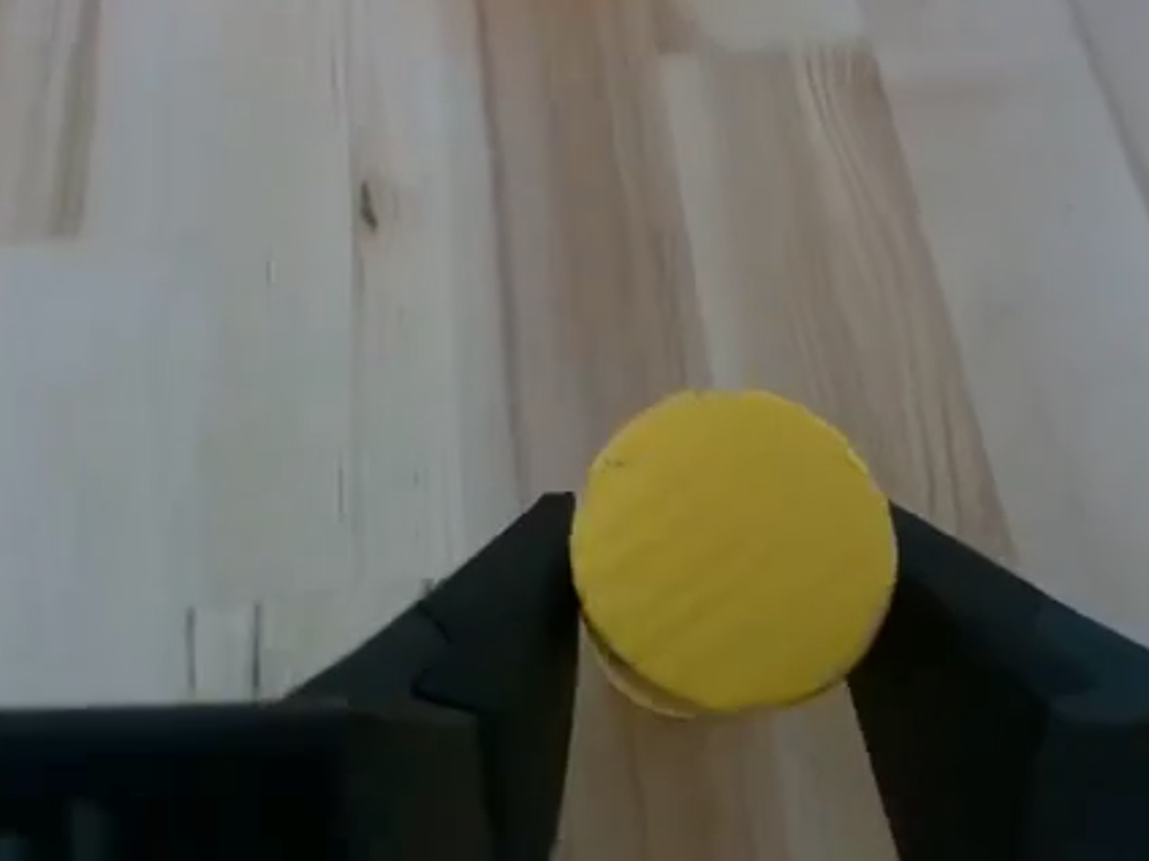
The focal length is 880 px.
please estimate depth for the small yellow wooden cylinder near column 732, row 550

about 0.080 m

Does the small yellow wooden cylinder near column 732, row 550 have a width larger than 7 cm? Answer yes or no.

no

